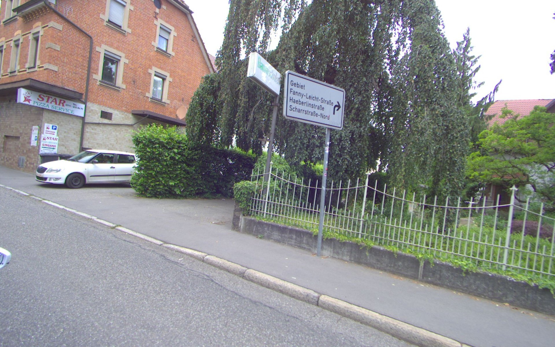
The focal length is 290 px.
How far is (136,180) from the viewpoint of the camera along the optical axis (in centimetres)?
1049

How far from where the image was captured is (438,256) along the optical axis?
4.98m

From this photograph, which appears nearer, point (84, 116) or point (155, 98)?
point (84, 116)

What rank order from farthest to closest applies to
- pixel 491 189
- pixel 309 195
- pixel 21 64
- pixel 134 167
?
pixel 491 189 → pixel 21 64 → pixel 134 167 → pixel 309 195

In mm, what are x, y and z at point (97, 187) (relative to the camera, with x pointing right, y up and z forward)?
(-7340, -254, 11552)

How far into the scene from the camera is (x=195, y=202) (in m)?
10.8

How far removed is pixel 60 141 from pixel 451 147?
16179mm

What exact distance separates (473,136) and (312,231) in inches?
165

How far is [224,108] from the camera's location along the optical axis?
882 centimetres

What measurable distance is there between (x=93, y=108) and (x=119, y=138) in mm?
1946

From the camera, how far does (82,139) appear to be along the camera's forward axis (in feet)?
47.3

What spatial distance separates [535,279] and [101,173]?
42.8 feet

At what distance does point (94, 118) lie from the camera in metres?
14.9

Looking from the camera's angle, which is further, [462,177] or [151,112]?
[151,112]

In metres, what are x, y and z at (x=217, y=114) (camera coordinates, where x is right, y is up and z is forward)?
(-2.19, 2.30, 10.12)

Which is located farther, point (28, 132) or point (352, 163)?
point (28, 132)

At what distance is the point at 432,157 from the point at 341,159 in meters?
2.90

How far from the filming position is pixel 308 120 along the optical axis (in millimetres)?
4988

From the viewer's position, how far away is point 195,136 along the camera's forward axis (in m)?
9.95

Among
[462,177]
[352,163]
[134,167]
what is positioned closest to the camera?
[462,177]

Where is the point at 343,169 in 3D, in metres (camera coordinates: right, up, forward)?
(1.94, 0.35, 8.51)

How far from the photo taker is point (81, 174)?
1072 cm

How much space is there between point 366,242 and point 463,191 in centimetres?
283
